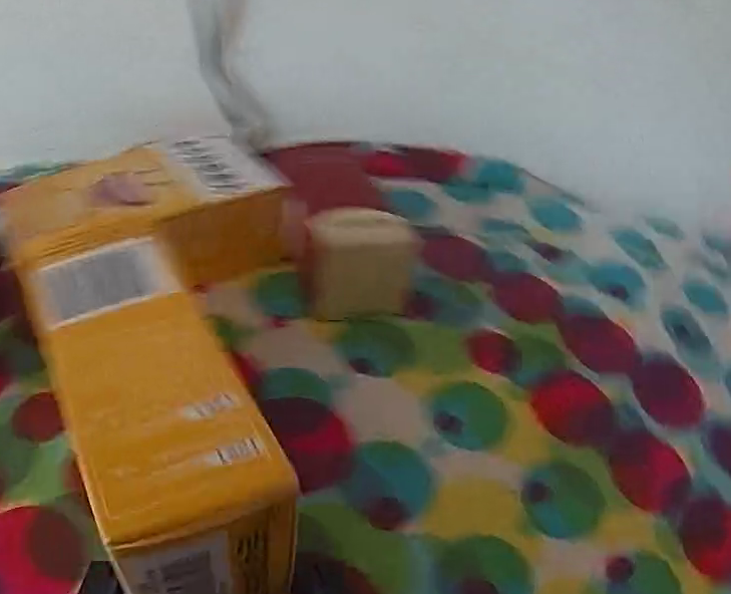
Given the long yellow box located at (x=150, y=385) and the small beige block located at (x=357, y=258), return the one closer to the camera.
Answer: long yellow box
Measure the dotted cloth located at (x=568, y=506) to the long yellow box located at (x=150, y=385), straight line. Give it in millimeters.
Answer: 110
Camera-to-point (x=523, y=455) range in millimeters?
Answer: 159
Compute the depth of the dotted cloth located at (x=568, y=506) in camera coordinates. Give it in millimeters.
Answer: 148
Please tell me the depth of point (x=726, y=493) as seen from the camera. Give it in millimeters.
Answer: 157
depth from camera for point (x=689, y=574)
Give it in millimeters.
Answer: 136
